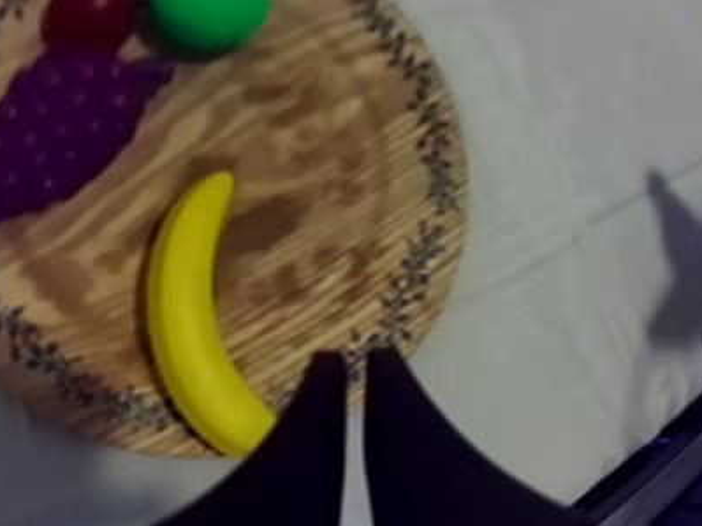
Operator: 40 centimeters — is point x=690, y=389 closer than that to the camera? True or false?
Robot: False
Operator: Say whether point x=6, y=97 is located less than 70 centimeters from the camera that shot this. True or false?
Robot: True
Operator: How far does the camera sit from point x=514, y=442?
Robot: 41.5 centimeters
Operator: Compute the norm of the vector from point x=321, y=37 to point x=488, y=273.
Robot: 18.3 centimeters
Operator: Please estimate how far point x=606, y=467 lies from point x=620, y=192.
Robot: 20.3 centimeters
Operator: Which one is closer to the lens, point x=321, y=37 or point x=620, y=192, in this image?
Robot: Point x=321, y=37
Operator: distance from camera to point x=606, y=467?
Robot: 44.0 centimeters
